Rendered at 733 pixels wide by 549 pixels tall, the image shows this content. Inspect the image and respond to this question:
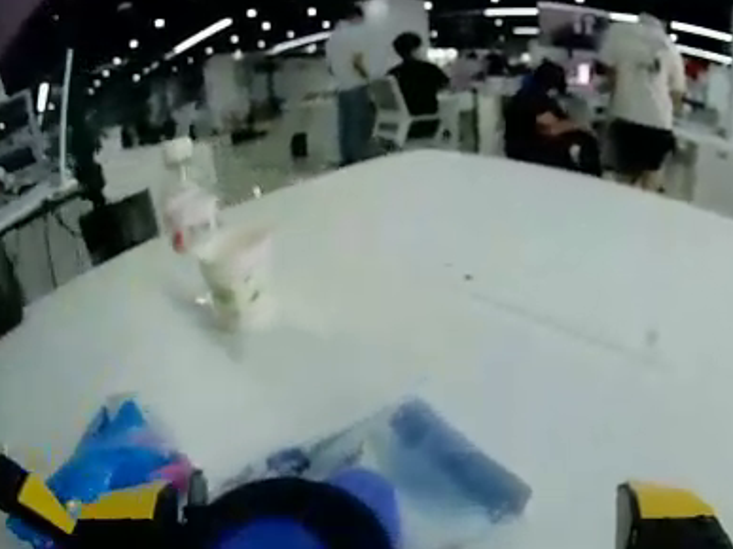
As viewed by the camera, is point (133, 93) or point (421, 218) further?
point (133, 93)

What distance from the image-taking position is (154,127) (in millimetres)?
4292

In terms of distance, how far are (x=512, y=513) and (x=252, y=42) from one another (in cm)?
616.4

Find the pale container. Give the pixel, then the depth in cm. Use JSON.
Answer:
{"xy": [233, 277], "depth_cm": 32.7}

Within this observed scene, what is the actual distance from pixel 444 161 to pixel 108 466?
89.5 cm

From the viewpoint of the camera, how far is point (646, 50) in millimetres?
1606

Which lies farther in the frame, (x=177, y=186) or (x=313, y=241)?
(x=313, y=241)

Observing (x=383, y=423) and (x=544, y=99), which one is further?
(x=544, y=99)

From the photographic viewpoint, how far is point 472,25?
2.916 meters

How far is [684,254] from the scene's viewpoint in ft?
1.413

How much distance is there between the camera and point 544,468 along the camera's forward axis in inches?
7.84

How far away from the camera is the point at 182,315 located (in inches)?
15.66

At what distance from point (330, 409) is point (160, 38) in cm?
587.2

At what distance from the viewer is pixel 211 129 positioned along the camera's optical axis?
5043 mm

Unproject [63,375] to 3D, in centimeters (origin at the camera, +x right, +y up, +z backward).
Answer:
(-31.5, -9.3, -31.8)

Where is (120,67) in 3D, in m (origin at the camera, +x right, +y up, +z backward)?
(-3.152, 2.725, -3.930)

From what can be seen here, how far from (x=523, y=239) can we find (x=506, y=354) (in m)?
0.242

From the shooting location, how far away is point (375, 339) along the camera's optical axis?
331mm
